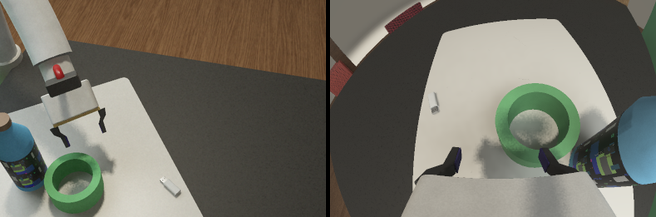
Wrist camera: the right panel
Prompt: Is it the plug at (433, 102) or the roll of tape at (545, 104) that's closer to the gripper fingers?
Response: The roll of tape.

